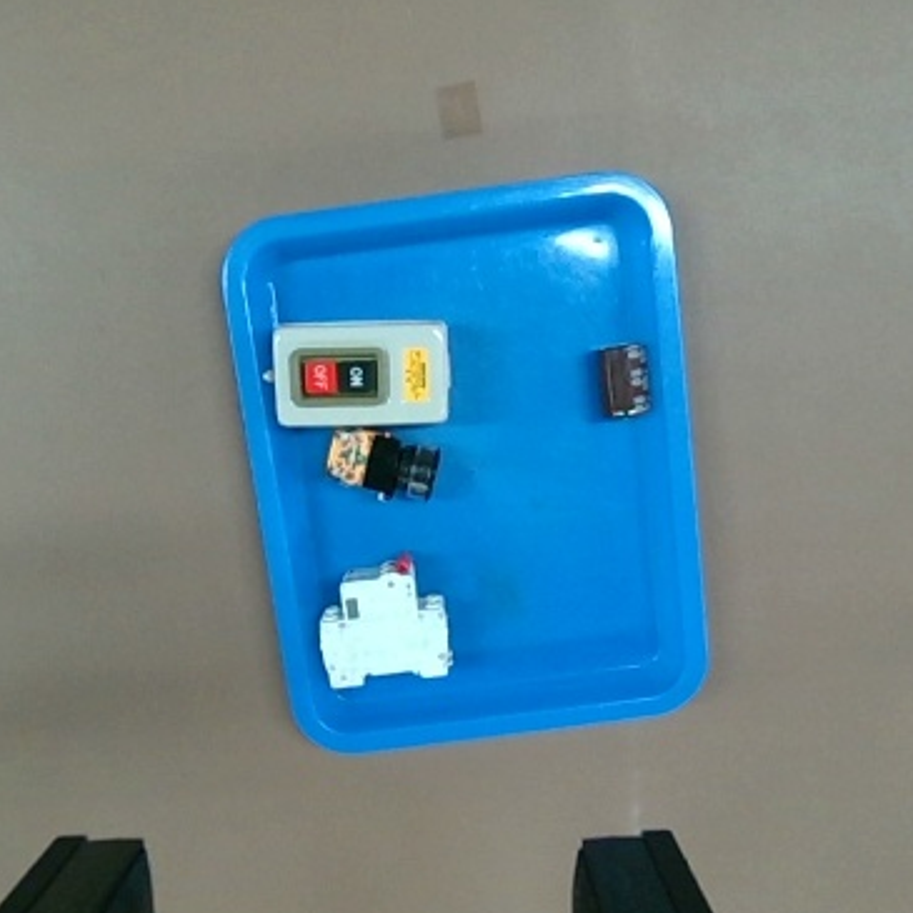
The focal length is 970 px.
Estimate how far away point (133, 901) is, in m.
0.187
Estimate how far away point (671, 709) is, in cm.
61.7
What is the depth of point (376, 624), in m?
0.596
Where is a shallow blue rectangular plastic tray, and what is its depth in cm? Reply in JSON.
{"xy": [554, 536], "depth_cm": 62.2}
